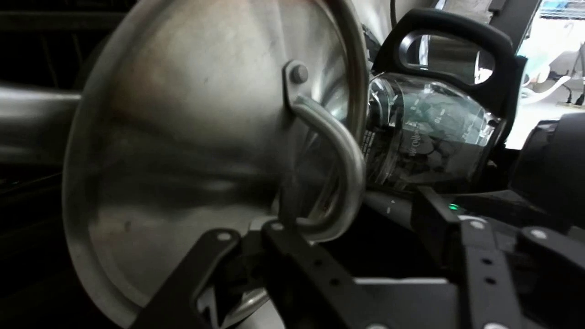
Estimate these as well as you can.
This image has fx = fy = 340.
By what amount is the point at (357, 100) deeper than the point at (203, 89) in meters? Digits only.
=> 0.098
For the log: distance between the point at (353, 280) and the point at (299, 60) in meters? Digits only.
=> 0.111
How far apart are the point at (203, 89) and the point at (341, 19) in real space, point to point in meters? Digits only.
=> 0.097
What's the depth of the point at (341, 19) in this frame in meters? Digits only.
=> 0.184
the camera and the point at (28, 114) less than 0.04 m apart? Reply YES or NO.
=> NO
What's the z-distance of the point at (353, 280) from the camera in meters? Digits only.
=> 0.088
